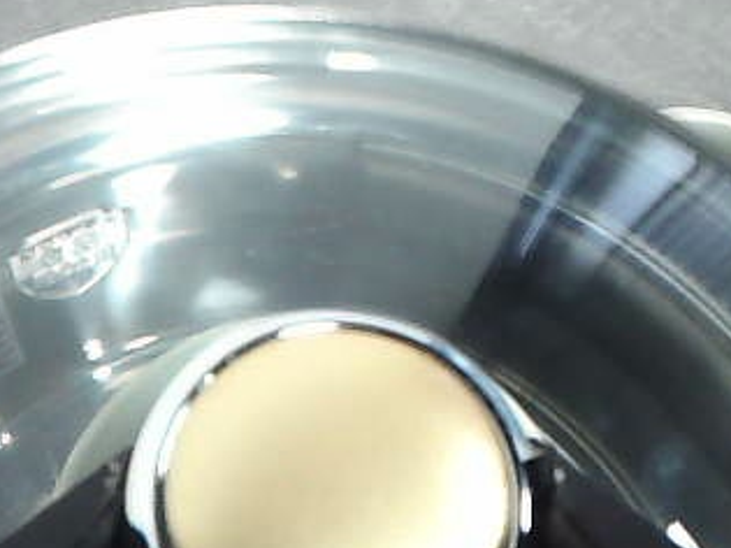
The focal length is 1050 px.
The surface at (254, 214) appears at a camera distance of 204 millimeters.
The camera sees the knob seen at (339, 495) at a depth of 110 millimeters.
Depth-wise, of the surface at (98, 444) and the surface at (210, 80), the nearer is the surface at (98, 444).
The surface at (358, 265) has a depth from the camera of 206 millimeters.
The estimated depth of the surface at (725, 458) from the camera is 186 millimeters.
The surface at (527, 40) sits 427 millimeters from the camera.
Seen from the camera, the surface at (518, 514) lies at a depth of 113 millimeters.
